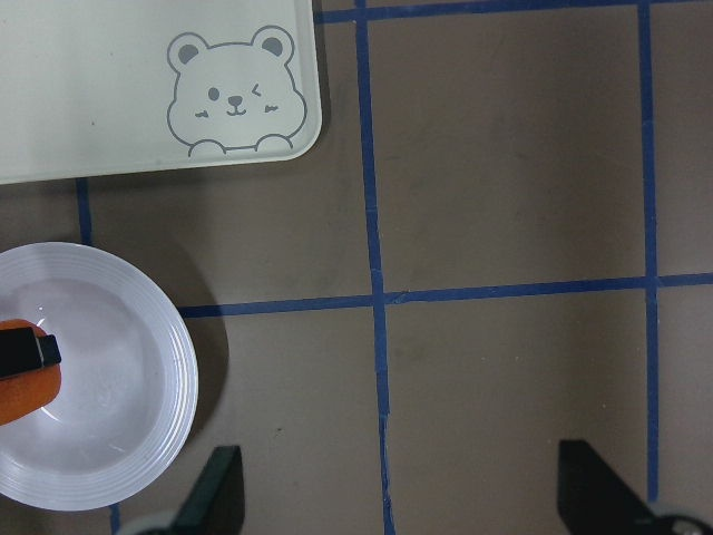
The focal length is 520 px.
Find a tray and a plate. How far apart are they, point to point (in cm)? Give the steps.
Tray: at (127, 86), depth ~ 43.0 cm
Plate: at (85, 451), depth ~ 44.5 cm
Gap in the image plane ~ 31.3 cm
Depth gap = 44.5 - 43.0 = 1.5 cm
Distance = sqrt(gap in the image plane**2 + depth gap**2) = sqrt(31.3**2 + 1.5**2) = 31.3 cm
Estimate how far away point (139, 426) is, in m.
0.444
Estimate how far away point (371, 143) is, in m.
0.439
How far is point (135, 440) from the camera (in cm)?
44.2
